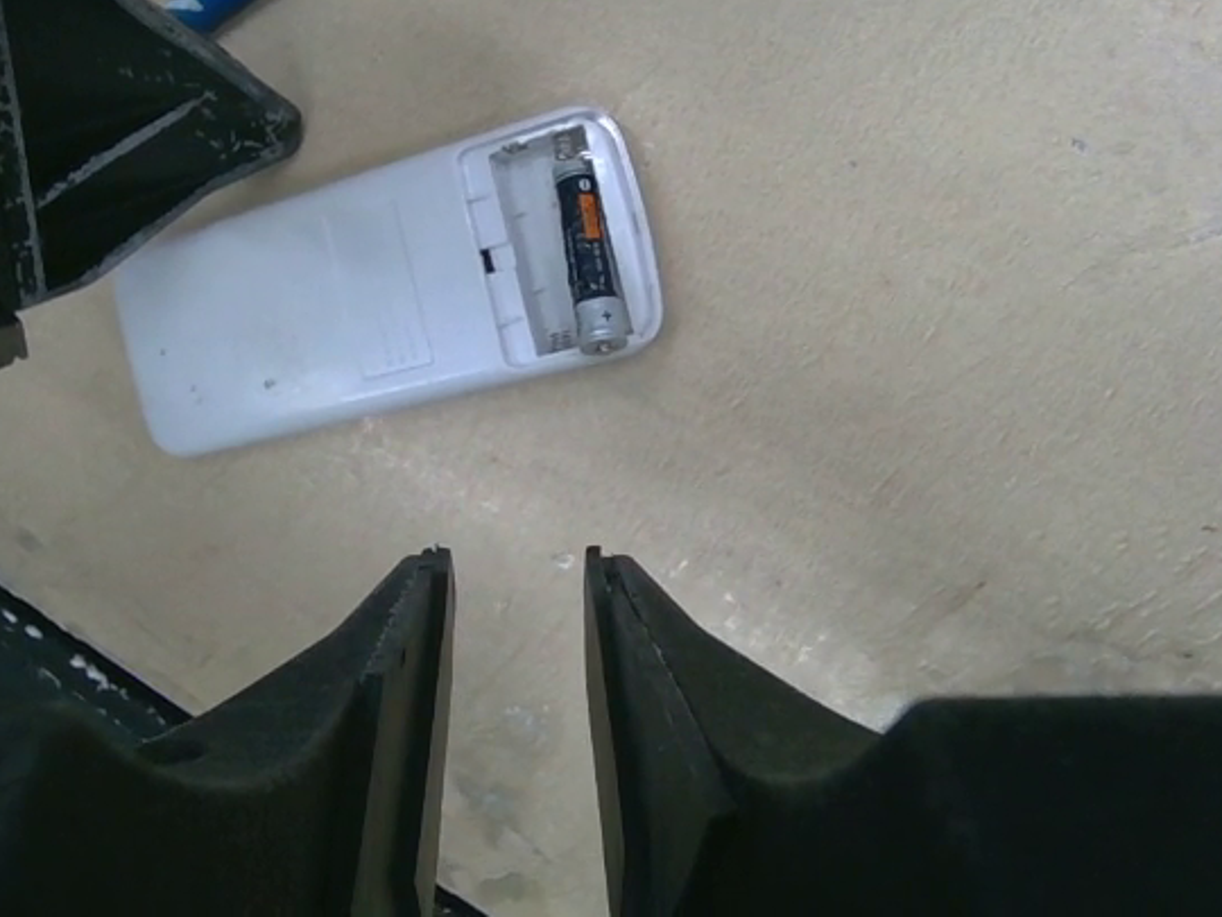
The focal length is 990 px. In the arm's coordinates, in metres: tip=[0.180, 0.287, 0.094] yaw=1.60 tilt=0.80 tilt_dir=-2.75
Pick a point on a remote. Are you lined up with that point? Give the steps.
Remote: at (326, 295)
Where the gripper would land, going straight down: (643, 474)
Error right in the image ≈ -0.070 m
Error up in the image ≈ 0.041 m
Image right, in the arm's axes = (cos(yaw), sin(yaw)) = (cos(1.60), sin(1.60)) = (-0.029, 1.000)
Image up, in the arm's axes = (-sin(yaw), cos(yaw)) = (-1.000, -0.029)
Move = error right × image right + error up × image up = -0.070 × (-0.029, 1.000) + 0.041 × (-1.000, -0.029) = (-0.039, -0.071) m
Target = tip + move = (0.180, 0.287) + (-0.039, -0.071) = (0.141, 0.216) m
Distance to move = √((-0.039)² + (-0.071)²) = 0.081 m
Lined up (within 0.02 m)? 0.081 ≥ 0.02, so no
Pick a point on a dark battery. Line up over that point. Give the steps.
Dark battery: at (582, 247)
Where the gripper would land, going straight down: (643, 474)
Error right in the image ≈ -0.009 m
Error up in the image ≈ 0.050 m
Image right, in the arm's axes = (cos(yaw), sin(yaw)) = (cos(1.60), sin(1.60)) = (-0.029, 1.000)
Image up, in the arm's axes = (-sin(yaw), cos(yaw)) = (-1.000, -0.029)
Move = error right × image right + error up × image up = -0.009 × (-0.029, 1.000) + 0.050 × (-1.000, -0.029) = (-0.050, -0.010) m
Target = tip + move = (0.180, 0.287) + (-0.050, -0.010) = (0.130, 0.277) m
Distance to move = √((-0.050)² + (-0.010)²) = 0.051 m
Already lined up (within 0.02 m)? 0.051 ≥ 0.02, so no
